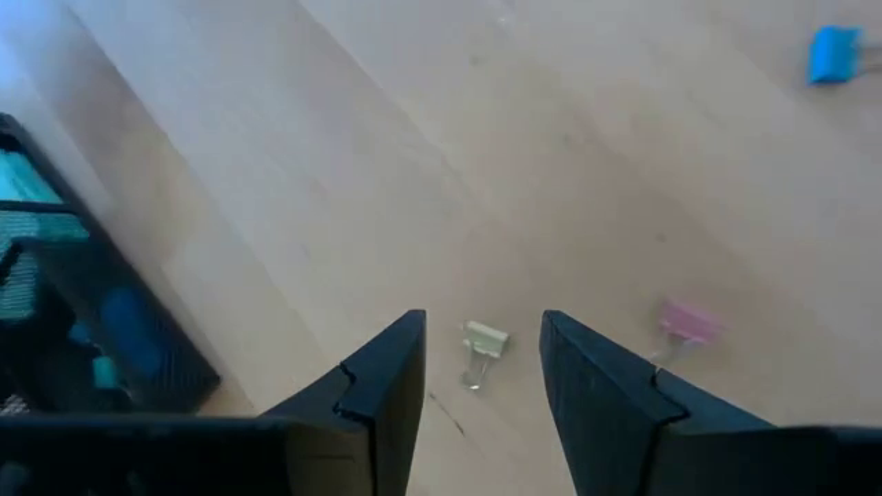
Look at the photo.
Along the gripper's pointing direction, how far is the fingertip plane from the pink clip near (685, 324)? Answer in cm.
3.4
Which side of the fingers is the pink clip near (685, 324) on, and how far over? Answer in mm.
70 right
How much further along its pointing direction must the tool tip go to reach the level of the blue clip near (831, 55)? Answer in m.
0.048
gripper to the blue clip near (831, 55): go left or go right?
right
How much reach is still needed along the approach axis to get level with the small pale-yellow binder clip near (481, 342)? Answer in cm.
5.1
